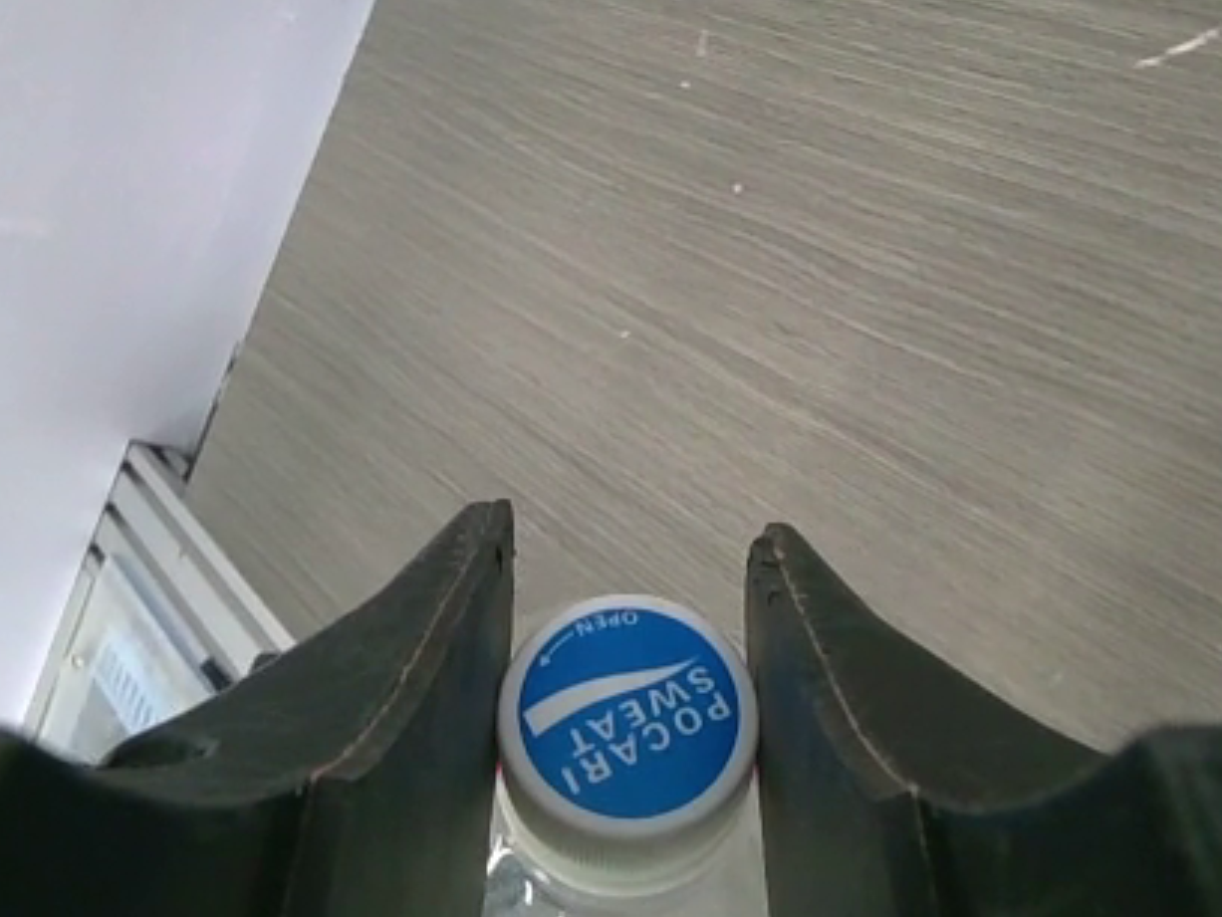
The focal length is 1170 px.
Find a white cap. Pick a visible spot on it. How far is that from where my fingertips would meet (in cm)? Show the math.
Where the fingertips would meet: at (627, 543), depth ≈ 14.9 cm
White cap: at (628, 709), depth ≈ 12.5 cm
Forward = object depth - fingertip depth = 12.5 - 14.9 = -2.4 cm
Right of the fingertips ≈ 0.1 cm
Down from the fingertips ≈ 1.5 cm
Straight-line distance = √(forward² + right² + down²) = √((-2.4)² + 0.1² + 1.5²) = 2.8 cm
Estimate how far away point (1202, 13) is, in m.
0.334
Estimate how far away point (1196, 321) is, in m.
0.322
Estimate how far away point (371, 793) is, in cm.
7.5
